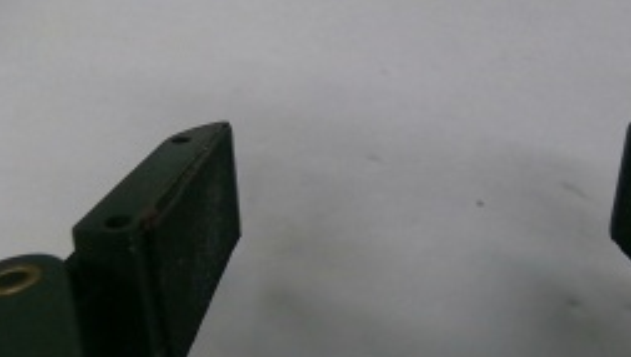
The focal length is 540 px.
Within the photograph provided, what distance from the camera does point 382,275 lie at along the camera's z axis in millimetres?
116

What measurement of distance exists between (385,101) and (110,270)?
0.086 metres

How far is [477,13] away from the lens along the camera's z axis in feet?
0.489

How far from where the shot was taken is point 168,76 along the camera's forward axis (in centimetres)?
14.4

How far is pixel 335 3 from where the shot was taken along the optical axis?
153 mm

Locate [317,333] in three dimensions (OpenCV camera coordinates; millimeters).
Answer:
(1, 31, 111)

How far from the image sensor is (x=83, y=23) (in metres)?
0.154

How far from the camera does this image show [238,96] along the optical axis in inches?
5.50

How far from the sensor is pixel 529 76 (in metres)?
0.138

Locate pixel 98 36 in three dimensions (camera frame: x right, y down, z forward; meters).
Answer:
(-0.058, -0.039, 0.152)

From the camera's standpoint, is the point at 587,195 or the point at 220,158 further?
the point at 587,195

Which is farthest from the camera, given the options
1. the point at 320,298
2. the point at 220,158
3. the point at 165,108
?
the point at 165,108

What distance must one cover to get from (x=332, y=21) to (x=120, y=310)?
0.104 meters

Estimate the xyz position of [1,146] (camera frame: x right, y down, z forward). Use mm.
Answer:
(-74, -8, 137)

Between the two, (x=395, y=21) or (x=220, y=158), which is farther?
(x=395, y=21)

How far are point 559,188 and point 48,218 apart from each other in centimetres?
11.6

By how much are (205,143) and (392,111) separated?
61 mm

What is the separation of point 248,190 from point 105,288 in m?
0.060

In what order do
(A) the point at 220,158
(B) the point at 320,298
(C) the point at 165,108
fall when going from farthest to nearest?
(C) the point at 165,108, (B) the point at 320,298, (A) the point at 220,158

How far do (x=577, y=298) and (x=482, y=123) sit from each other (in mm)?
47

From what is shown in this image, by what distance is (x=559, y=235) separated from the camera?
0.117 metres

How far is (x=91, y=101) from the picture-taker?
14.1cm
